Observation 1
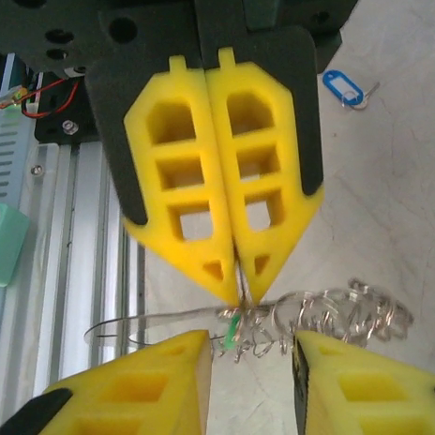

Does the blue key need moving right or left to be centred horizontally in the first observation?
left
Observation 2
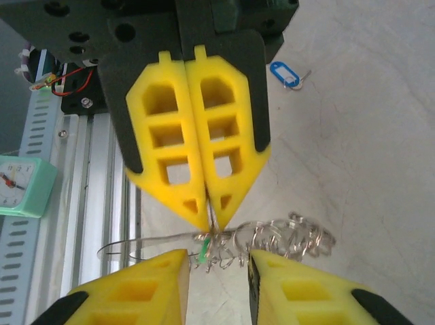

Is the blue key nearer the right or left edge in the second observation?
right
